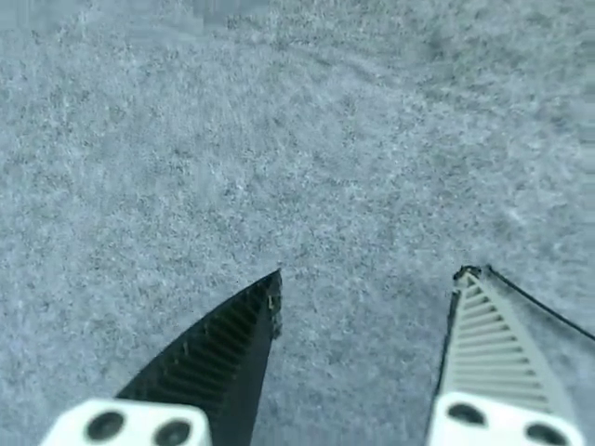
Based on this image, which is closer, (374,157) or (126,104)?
(374,157)

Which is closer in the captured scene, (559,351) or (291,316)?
(559,351)

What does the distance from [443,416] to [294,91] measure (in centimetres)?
11.3

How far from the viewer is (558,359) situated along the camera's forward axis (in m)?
0.12

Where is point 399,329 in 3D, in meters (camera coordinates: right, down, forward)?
(0.034, 0.036, 0.140)

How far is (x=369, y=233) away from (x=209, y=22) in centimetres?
9.9

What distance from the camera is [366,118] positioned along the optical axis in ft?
0.46

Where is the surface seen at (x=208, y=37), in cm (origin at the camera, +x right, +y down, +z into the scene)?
(-3.3, -7.0, 15.9)

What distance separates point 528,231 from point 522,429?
0.242 ft

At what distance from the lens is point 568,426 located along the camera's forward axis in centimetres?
6.7

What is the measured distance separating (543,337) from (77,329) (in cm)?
17.8

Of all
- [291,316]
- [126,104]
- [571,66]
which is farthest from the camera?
[126,104]

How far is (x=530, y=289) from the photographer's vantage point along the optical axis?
0.13 m

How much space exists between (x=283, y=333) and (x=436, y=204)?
0.07 meters

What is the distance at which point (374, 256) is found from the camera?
14.2 cm

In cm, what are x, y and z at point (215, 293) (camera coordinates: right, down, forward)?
(-3.1, 2.8, 16.1)

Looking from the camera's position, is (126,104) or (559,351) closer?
(559,351)

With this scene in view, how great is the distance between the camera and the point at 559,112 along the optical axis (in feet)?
0.40

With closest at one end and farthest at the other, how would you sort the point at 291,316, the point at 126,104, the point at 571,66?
the point at 571,66 → the point at 291,316 → the point at 126,104

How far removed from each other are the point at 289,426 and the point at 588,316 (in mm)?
104

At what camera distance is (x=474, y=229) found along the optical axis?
0.13m

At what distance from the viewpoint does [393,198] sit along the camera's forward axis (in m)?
0.14

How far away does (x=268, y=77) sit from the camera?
0.15 meters
